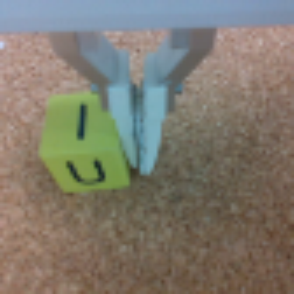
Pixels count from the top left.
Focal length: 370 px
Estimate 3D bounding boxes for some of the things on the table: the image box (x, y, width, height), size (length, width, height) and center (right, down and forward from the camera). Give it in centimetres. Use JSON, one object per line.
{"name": "yellow-green letter cube", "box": [38, 94, 92, 98], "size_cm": [4.1, 3.8, 2.8], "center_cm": [-2.9, -0.1, 18.4]}

